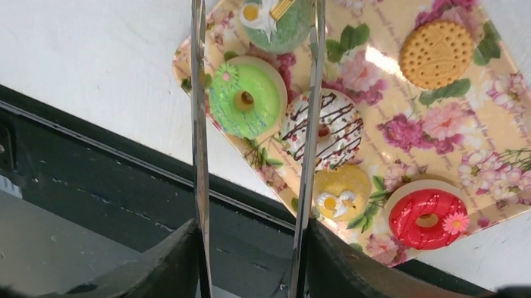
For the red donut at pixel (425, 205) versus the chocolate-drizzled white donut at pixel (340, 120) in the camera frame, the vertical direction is down.
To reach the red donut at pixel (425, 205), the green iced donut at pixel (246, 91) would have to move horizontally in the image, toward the right.
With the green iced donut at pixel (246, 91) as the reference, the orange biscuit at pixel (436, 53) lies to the right in the picture.
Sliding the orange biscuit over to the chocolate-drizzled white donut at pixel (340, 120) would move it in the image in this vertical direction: down.
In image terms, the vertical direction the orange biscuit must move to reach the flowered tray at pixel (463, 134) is down.
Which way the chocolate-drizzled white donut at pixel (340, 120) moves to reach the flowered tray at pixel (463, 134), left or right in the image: right.
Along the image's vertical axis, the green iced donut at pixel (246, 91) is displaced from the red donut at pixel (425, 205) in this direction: up.
